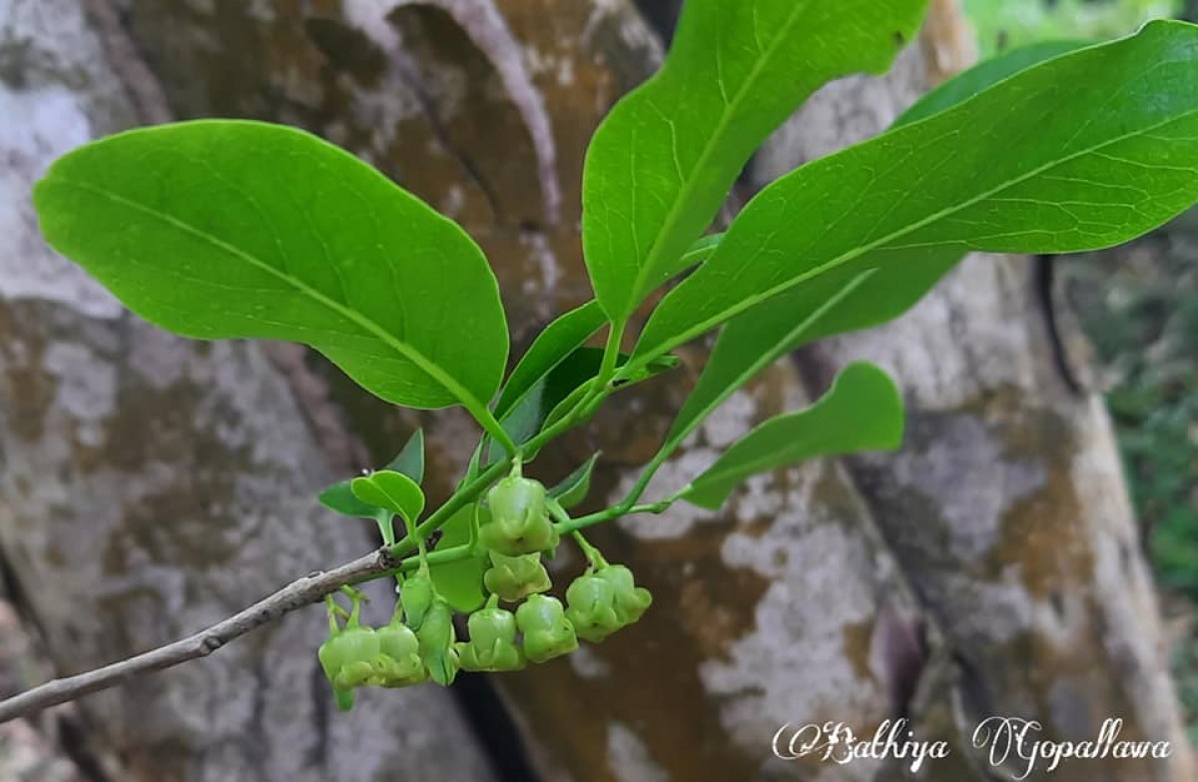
Operator: What's the depth to the green flower bud at (438, 643)? Reply in plain English.
Robot: Somewhere near 0.164 m.
Operator: Is the green leaf at (282, 253) at less than 0.3 m from the camera? Answer yes or no.
Robot: yes
Operator: camera distance: the cluster of green flower bud at (491, 622) less than the surface at (641, 114)? Answer yes or no.
Robot: no
Operator: How far back from the lens is the surface at (144, 164)? Reply in plain English.
Robot: 0.138 m or so.
Operator: What's the depth of the green stem at (484, 481) in this frame? Reply in plain English.
Robot: That's 0.164 m.
Operator: For this image, determine the depth of the surface at (649, 218). Reply in plain English.
Robot: Approximately 0.154 m.
Operator: Now find how far the green leaf at (282, 253) is from the cluster of green flower bud at (491, 622). Reply in plain English.
Robot: They're about 0.059 m apart.
